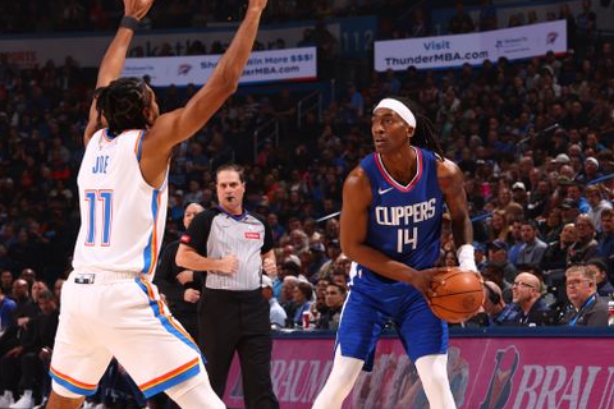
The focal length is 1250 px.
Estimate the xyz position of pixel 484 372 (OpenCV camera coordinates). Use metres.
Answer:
(1.58, 1.50, 11.08)

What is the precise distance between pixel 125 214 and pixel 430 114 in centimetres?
2125

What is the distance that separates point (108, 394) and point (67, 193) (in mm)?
13051

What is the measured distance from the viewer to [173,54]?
32315 mm

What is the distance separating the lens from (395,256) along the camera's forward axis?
7.08 meters

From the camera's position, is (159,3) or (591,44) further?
(159,3)

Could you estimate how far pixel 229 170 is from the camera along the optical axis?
1014 cm

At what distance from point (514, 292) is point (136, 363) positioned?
24.1 feet

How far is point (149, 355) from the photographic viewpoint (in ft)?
18.5

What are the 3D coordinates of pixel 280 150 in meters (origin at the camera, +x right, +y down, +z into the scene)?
(-0.61, -1.25, 28.89)

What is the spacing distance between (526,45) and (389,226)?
2063 cm

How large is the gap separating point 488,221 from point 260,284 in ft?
25.9

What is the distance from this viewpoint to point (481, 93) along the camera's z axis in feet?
84.3

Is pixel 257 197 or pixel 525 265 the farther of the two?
pixel 257 197

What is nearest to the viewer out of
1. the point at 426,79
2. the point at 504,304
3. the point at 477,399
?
the point at 477,399

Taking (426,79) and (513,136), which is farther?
(426,79)

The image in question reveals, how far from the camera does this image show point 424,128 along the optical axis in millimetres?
7562

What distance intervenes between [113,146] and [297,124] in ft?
81.8

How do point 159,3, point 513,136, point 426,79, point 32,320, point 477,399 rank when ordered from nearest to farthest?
1. point 477,399
2. point 32,320
3. point 513,136
4. point 426,79
5. point 159,3

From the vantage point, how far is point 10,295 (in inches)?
806

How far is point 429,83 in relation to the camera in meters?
27.3

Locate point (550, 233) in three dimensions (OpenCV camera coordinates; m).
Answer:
(3.19, 0.38, 16.30)

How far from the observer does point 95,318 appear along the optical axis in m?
5.62
